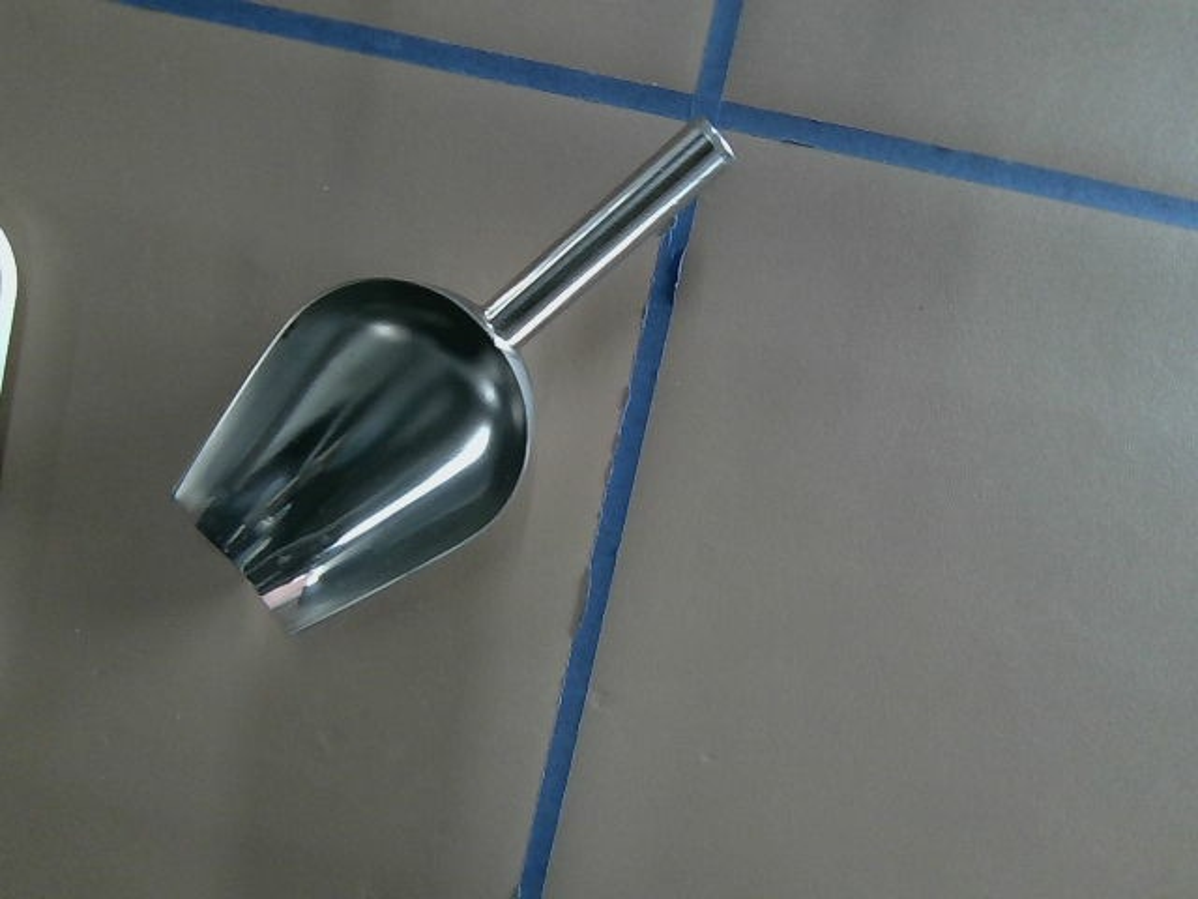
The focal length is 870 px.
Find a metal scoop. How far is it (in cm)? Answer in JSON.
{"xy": [371, 441], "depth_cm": 31.0}
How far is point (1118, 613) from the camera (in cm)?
33.1
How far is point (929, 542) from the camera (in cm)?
33.1
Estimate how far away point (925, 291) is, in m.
0.32
